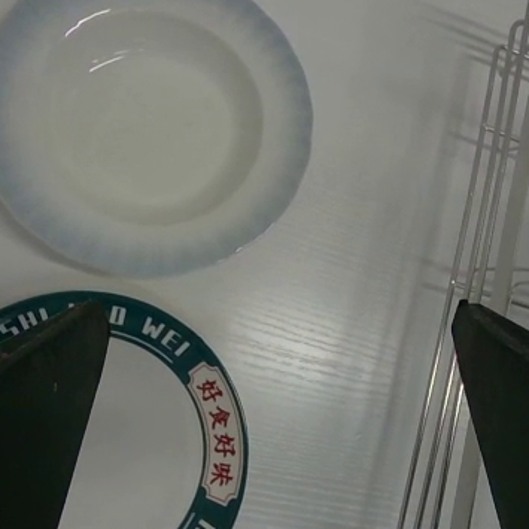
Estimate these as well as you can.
1. If you stood in front of the camera looking at it, would the blue lettered-rim plate at pixel (x=142, y=450) be on your left?
No
2. A puck slides from the blue lettered-rim plate at pixel (x=142, y=450) horizontally toward the right border of the image. Will it go over the image's central vertical line?
Yes
